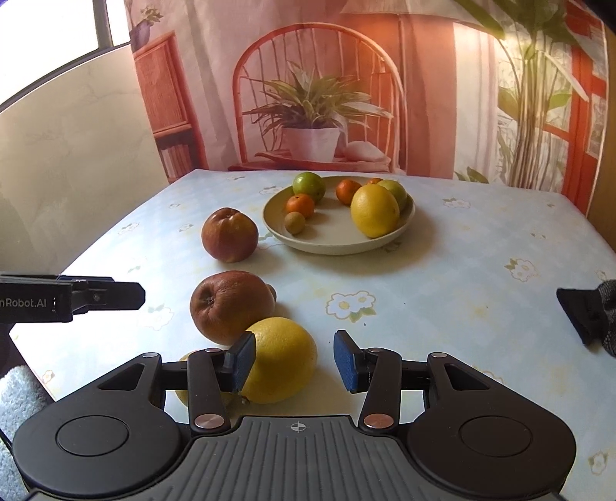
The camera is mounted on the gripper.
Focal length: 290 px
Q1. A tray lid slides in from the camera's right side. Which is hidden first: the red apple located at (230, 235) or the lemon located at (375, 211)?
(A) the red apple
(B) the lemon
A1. (B) the lemon

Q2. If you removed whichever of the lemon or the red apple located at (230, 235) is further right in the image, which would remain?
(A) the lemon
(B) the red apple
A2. (B) the red apple

